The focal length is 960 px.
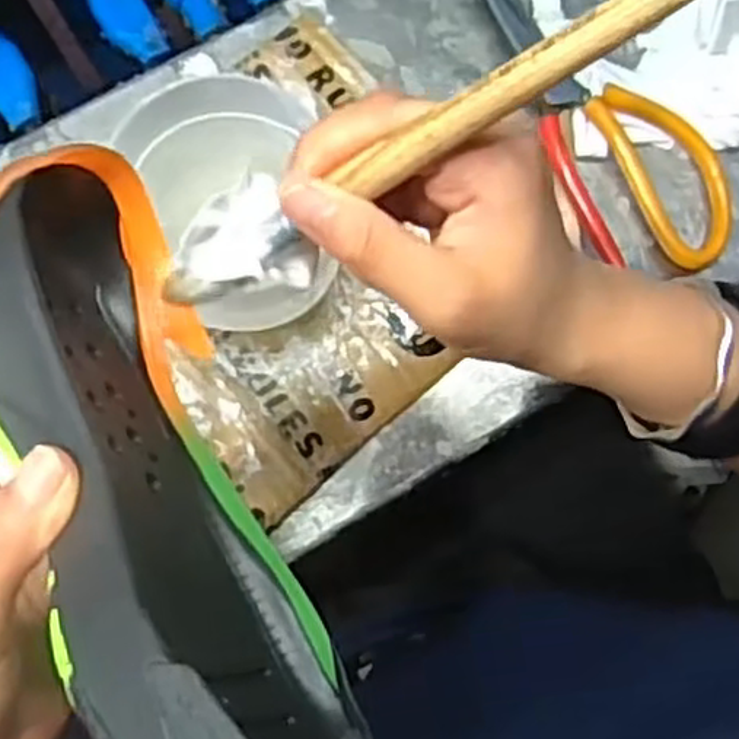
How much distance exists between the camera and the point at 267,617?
28.8 centimetres

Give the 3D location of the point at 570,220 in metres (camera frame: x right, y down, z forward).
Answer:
(0.102, -0.072, 0.489)

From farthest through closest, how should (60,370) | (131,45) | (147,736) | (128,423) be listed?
1. (131,45)
2. (128,423)
3. (60,370)
4. (147,736)

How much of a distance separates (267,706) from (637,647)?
124 mm

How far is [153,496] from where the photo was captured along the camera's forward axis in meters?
0.29

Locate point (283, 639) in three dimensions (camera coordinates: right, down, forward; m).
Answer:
(-0.025, 0.082, 0.285)

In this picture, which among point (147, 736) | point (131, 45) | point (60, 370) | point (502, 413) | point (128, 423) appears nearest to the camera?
point (147, 736)

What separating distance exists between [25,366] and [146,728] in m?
0.10

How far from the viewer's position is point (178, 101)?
0.43 metres

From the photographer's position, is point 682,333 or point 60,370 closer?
point 60,370

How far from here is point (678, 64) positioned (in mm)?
513

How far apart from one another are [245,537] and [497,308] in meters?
0.10

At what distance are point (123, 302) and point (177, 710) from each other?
0.17 metres

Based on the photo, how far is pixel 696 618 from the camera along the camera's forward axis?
0.31 m

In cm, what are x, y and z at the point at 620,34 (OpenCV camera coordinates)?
(6.0, -7.7, 23.4)

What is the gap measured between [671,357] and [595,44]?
12.4 cm

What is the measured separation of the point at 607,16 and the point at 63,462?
168mm

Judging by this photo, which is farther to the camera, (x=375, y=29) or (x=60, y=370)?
(x=375, y=29)

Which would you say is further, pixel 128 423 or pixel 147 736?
pixel 128 423

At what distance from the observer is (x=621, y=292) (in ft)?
1.03

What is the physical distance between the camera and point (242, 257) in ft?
1.00

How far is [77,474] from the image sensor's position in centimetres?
24.4

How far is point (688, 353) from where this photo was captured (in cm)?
32.7
